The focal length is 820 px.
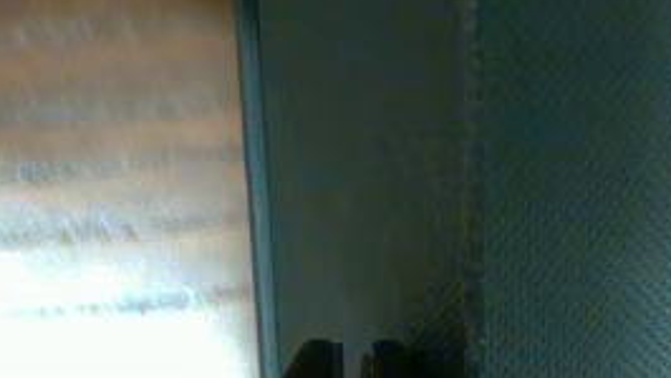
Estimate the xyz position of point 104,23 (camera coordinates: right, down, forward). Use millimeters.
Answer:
(-37, -26, 129)

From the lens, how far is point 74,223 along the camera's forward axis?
0.139 metres

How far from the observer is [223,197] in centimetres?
14.6

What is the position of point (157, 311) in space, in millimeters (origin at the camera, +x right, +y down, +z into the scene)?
(-31, 21, 149)

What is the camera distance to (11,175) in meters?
0.133

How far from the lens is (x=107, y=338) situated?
148 millimetres

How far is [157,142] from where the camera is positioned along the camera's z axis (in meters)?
0.139

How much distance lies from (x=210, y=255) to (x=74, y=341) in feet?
0.089

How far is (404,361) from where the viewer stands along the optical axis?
8.9 centimetres

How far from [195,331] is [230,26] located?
56 millimetres

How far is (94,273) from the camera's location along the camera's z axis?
143 mm

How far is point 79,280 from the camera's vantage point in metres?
0.142

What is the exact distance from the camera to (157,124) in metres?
0.138

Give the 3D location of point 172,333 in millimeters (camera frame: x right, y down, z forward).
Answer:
(-29, 26, 152)
